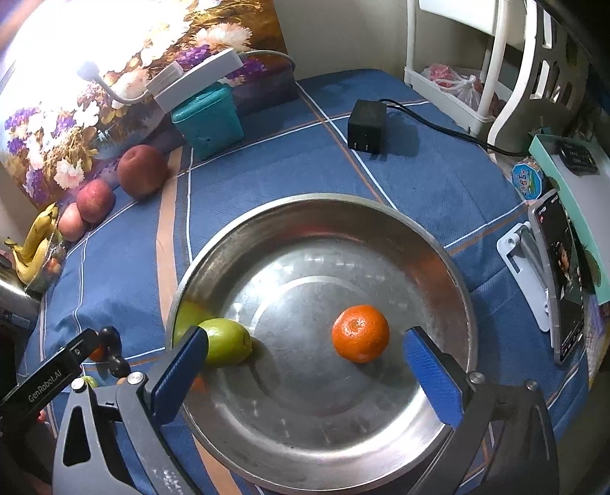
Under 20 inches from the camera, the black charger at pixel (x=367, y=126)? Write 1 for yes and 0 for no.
1

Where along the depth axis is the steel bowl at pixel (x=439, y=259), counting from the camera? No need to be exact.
The depth of the steel bowl at pixel (x=439, y=259) is 6 inches.

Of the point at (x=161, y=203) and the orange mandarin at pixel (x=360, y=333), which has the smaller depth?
Looking at the point at (x=161, y=203) and the orange mandarin at pixel (x=360, y=333), the camera sits closer to the orange mandarin at pixel (x=360, y=333).

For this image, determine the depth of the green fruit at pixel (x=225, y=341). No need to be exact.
The distance from the camera to the green fruit at pixel (x=225, y=341) is 6 inches.

